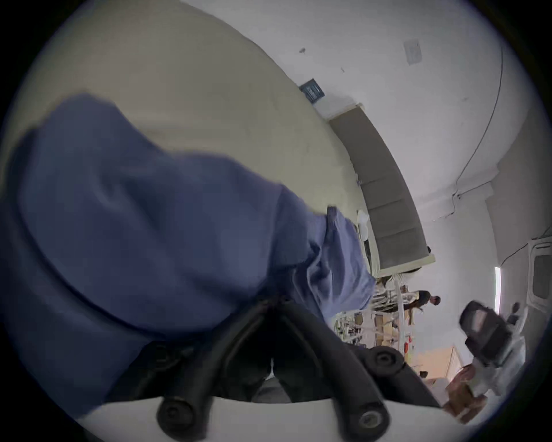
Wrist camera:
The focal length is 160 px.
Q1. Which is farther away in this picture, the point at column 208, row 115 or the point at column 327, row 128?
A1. The point at column 327, row 128 is farther.

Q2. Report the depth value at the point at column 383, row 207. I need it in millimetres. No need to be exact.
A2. About 752 mm from the camera.

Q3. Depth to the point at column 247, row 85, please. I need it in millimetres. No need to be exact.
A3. The point at column 247, row 85 sits about 211 mm away.

